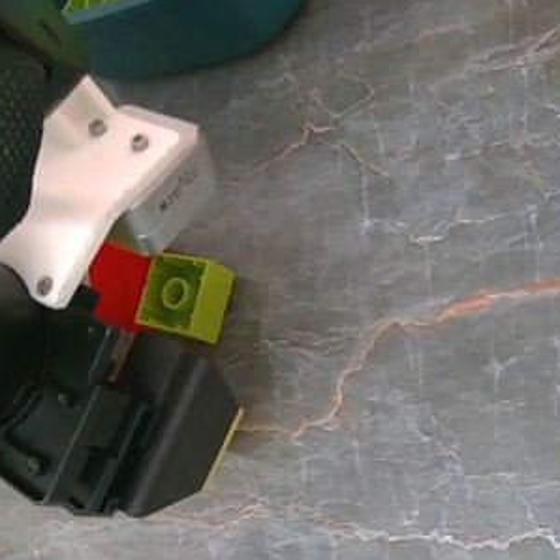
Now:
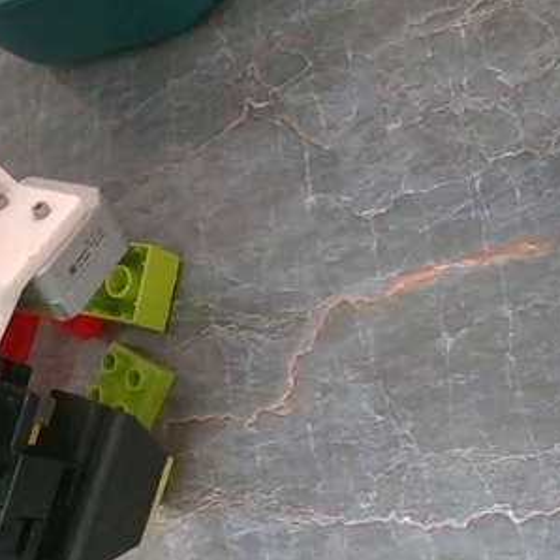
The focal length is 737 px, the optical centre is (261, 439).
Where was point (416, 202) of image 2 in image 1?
[471, 231]
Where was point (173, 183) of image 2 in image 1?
[231, 200]
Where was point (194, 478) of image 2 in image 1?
[239, 487]
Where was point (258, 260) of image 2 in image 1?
[312, 279]
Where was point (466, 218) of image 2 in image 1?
[520, 250]
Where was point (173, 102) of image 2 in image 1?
[234, 122]
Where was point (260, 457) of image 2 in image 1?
[305, 470]
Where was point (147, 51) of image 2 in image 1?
[210, 72]
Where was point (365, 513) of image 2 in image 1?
[407, 530]
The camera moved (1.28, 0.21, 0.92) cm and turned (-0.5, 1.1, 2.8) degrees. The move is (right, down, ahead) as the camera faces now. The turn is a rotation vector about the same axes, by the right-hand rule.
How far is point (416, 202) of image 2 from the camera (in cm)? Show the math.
Same point in image 1: (471, 231)
Lens distortion: small
Corrected for the turn = (471, 231) rotated by (0.5, -1.1, -2.8) degrees = (446, 215)
Shift in x = 446 - 416 = 30 px
Pixels from centre = 446 - 261 = 185 px
Depth = (focal length · move right - pixels from centre · move ahead) / shift = (737 · 1.28 - 185 · 0.92) / 30 = (943.36 - 170.2) / 30 = 773.16 / 30 = 25.8 cm
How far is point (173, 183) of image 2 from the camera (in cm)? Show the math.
Same point in image 1: (231, 200)
Lens distortion: small
Corrected for the turn = (231, 200) rotated by (0.5, -1.1, -2.8) degrees = (205, 195)
Shift in x = 205 - 173 = 32 px
Pixels from centre = 205 - 261 = -56 px
Depth = (focal length · move right - pixels from centre · move ahead) / shift = (737 · 1.28 - (-56) · 0.92) / 32 = (943.36 - (-51.52)) / 32 = 994.88 / 32 = 31.1 cm
